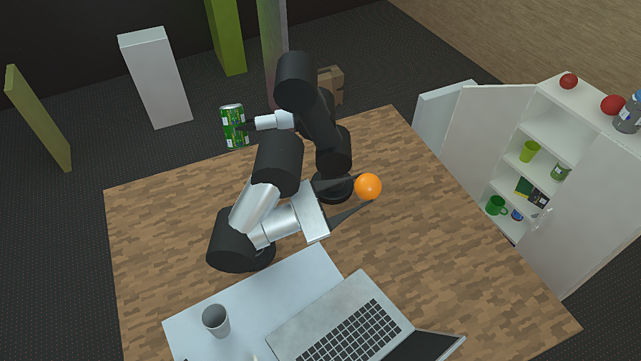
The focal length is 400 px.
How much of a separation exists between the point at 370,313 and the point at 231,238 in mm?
458

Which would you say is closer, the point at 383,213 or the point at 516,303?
the point at 516,303

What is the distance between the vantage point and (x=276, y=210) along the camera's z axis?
2.930 feet

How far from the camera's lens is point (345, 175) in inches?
53.33

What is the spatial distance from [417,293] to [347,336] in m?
0.239

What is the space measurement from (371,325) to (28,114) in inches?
90.22

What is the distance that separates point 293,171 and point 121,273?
68.0 centimetres

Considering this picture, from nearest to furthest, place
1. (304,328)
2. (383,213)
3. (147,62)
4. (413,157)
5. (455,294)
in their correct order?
(304,328), (455,294), (383,213), (413,157), (147,62)

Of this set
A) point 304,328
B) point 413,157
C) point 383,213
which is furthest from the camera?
point 413,157

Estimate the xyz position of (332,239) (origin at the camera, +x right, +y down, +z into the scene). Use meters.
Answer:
(0.037, 0.183, 1.234)

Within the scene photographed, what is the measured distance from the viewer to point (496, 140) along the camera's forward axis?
72.37 inches

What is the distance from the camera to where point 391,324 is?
1.054 meters

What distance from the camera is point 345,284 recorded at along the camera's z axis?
3.694 feet

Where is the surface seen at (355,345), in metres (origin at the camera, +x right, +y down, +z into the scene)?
(0.091, 0.422, 1.018)

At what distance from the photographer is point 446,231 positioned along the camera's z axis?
1.254 m

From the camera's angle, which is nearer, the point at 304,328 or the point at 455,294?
the point at 304,328

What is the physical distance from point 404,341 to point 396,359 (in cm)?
7.6

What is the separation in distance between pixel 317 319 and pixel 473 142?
3.918ft

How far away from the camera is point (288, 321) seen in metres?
1.057

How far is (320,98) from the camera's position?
41.31 inches

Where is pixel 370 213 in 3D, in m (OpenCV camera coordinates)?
(0.164, 0.108, 1.296)

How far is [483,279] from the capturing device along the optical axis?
1.151m
